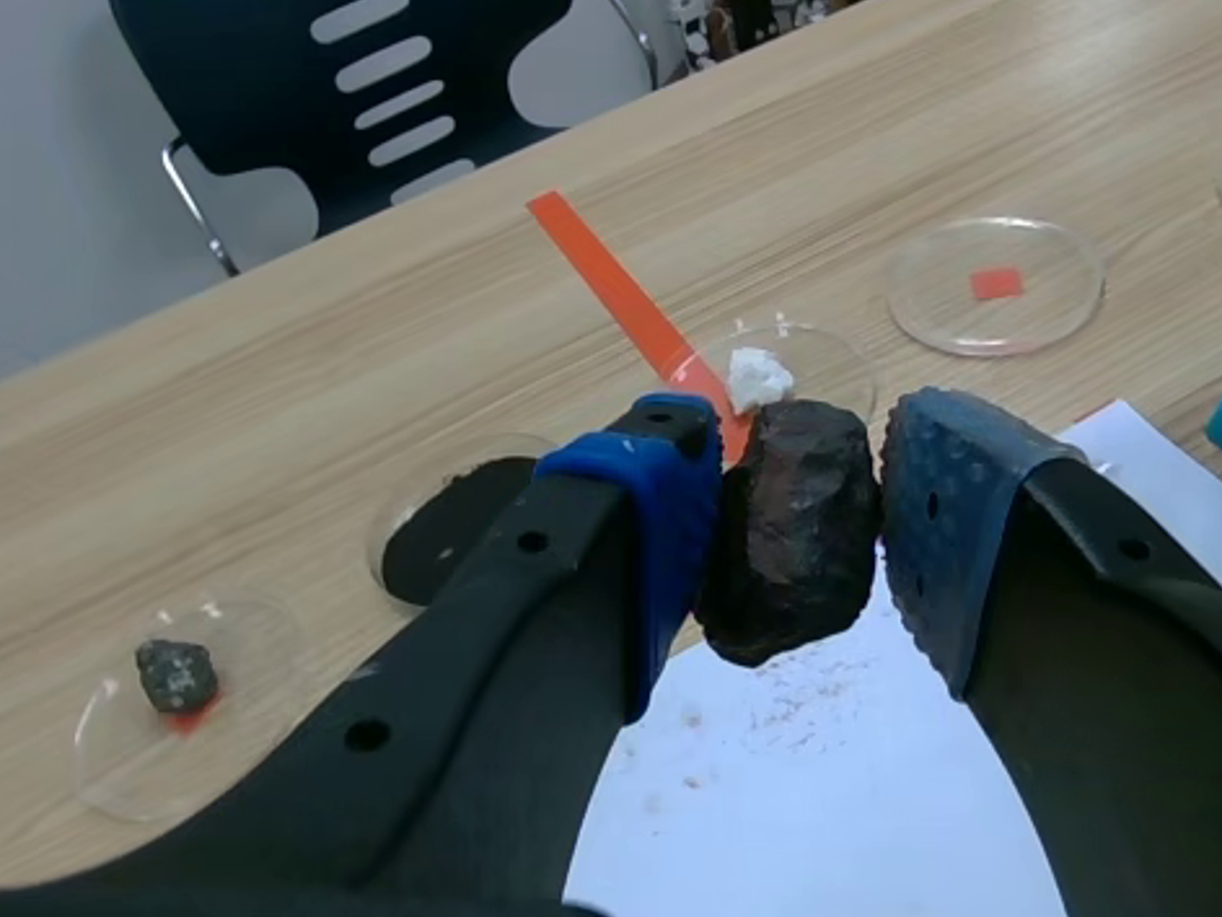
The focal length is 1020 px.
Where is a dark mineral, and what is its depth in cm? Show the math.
Location: (790, 576)
Endpoints: (770, 657), (826, 404)
Span in pixels = sqrt((826 - 770)^2 + (657 - 404)^2) = 259 px
True span: about 3.7 cm
Depth = focal length * true span / span in pixels = 1020 * 3.7 / 259 = 14.6 cm
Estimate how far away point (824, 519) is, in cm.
13.8
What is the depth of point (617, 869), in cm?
29.5
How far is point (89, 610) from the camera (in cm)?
41.8
